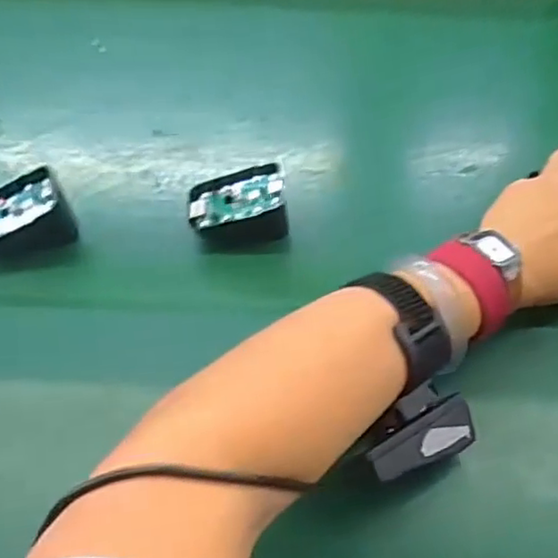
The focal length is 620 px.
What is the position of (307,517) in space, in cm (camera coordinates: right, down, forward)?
(1.6, 12.5, 32.3)

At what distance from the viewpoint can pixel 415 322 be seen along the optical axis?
0.966ft

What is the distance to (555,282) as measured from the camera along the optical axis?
35.1 cm

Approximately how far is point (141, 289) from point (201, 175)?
0.100 m

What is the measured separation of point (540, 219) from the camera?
1.151 feet

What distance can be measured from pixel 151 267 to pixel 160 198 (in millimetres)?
56

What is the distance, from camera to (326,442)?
0.262 metres

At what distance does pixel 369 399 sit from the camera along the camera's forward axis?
0.910 feet

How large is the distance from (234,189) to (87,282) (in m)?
0.120

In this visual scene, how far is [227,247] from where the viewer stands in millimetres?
453

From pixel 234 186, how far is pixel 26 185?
0.138 metres

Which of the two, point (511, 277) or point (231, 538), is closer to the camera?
point (231, 538)

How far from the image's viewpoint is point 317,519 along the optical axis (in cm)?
32.6

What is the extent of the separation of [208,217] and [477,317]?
0.200 metres

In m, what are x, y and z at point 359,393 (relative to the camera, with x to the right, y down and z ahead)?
(0.036, 0.051, 0.274)

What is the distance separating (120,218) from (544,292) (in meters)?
0.295

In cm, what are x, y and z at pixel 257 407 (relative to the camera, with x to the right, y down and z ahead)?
(-0.8, 5.2, 25.1)

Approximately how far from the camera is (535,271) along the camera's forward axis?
1.126 feet

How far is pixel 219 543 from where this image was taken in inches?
8.64
